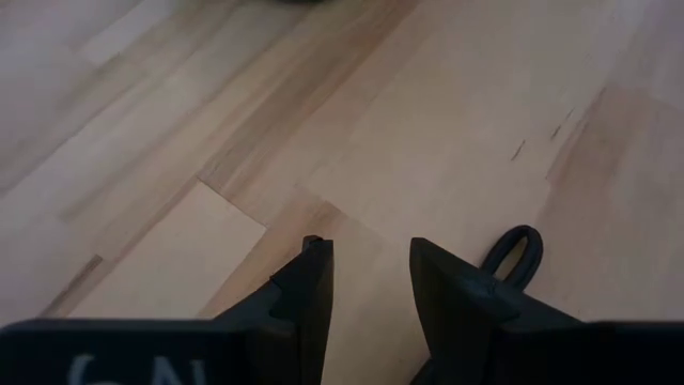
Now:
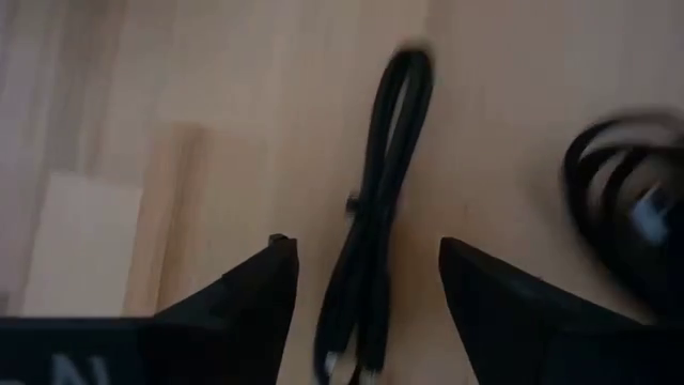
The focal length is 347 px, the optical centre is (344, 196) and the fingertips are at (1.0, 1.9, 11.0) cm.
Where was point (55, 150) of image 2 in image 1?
[213, 168]
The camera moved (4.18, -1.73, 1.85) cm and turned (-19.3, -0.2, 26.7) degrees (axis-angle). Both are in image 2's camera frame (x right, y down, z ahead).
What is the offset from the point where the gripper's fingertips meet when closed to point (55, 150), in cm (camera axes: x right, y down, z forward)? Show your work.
In image 1: (213, 168)
Lens distortion: small
With the camera's turn undone = (213, 168) rotated by (19.3, 0.2, -26.7) degrees = (181, 115)
Parallax in x = 181 - 55 = 126 px
Pixels from centre = 181 - 344 = -163 px
Depth = (focal length * move right - pixels from centre * move ahead) / parallax = (347 * 4.18 - (-163) * 1.85) / 126 = (1450.46 - (-301.55)) / 126 = 1752.01 / 126 = 13.9 cm
Right of the camera: about -11.8 cm
Down from the camera: about -1.9 cm
From the fingertips = (right, down, depth) - fingertips = (-11.8, -1.9, 13.9) - (1.0, 1.9, 11.0) = (-12.8, -3.8, 2.9) cm
Is that point where the fingertips would close? no
